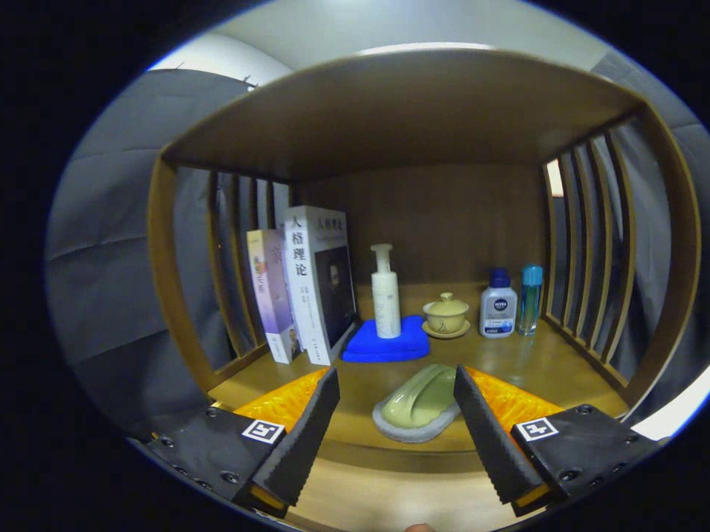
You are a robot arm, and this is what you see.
Depth of point (364, 338) from the viewer?
Options: 23.4 centimeters | 39.0 centimeters

39.0 centimeters

Depth of point (443, 225) from the viewer?
Options: 45.1 centimeters | 78.0 centimeters | 26.1 centimeters

45.1 centimeters

Depth of point (366, 456) from the viewer?
Options: 36.2 centimeters | 3.4 centimeters | 16.5 centimeters | 7.5 centimeters

16.5 centimeters

Depth of point (379, 408) from the viewer?
Options: 21.2 centimeters | 10.2 centimeters | 44.0 centimeters | 91.3 centimeters

21.2 centimeters

Depth of point (194, 290) from the viewer?
Options: 63.8 centimeters | 39.4 centimeters | 103.2 centimeters | 24.4 centimeters

63.8 centimeters

Depth of point (465, 284) from the viewer?
Options: 22.9 centimeters | 5.9 centimeters | 45.0 centimeters | 11.6 centimeters

45.0 centimeters

Is point (411, 263) more than 100 centimeters from where the picture was taken?
Options: Yes | No

No

Measure the straight-line distance from point (379, 408) to point (364, 338).
Options: 45.0 centimeters | 18.0 centimeters | 11.4 centimeters | 28.5 centimeters

18.0 centimeters

